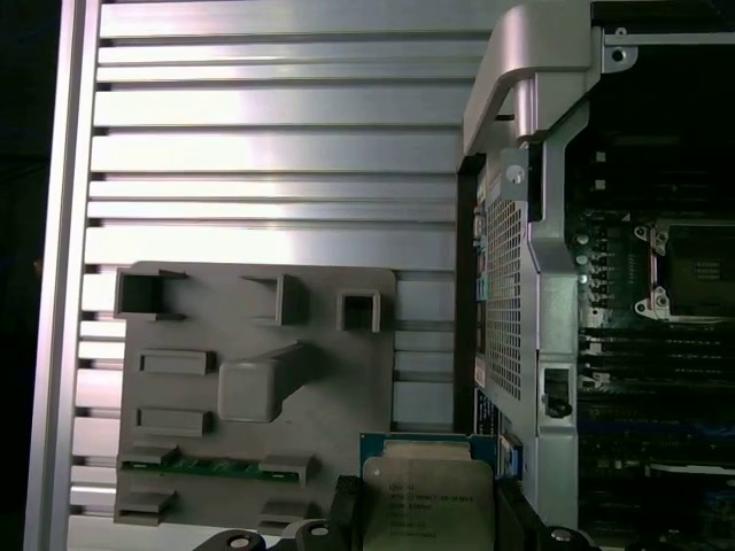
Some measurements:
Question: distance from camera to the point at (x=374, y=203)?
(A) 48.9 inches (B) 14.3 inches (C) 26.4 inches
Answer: B

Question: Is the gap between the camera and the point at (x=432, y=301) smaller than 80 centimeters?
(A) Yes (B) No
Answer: A

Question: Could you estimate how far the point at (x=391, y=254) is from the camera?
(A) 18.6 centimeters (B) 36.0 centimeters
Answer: B

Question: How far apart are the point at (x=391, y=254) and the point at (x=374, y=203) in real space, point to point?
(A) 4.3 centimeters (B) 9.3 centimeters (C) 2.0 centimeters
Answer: A

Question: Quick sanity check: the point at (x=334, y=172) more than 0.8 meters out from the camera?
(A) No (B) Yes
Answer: A

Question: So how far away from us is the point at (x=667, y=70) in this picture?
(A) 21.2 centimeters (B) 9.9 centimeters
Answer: A

